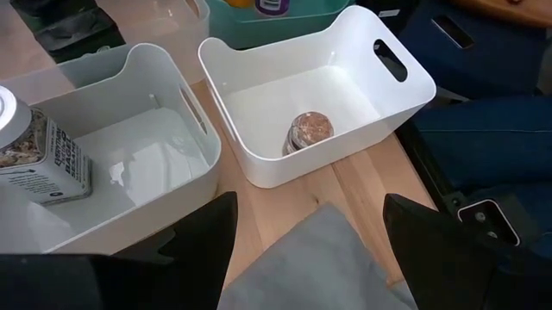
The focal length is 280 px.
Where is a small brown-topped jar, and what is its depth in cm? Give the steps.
Pixel: (311, 129)
Opposite edges: (286, 137), (329, 120)
Size in pixels = sqrt((329 - 286)^2 + (137 - 120)^2) = 46 px
Physical size: about 4.3 cm
Distance = focal length * physical size / size in pixels = 280 * 4.3 / 46 = 26.2 cm
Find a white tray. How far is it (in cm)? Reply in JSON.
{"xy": [133, 116], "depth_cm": 29.1}
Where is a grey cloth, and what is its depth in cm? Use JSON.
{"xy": [316, 272], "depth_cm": 23.3}
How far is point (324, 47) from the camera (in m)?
0.329
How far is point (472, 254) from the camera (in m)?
0.062
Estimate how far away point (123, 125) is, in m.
0.286
